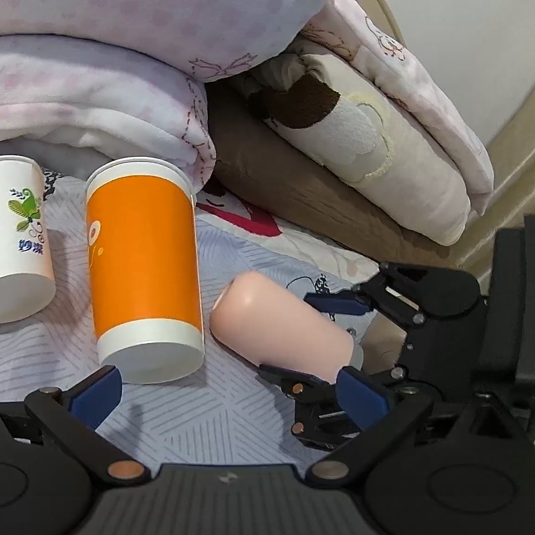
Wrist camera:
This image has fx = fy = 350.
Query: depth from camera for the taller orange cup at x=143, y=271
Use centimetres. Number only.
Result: 18.7
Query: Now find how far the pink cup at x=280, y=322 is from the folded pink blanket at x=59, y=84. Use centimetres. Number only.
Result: 25.5
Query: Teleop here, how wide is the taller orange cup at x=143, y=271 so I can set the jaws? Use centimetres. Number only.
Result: 6.7
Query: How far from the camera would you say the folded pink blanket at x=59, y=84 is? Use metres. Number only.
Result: 0.221
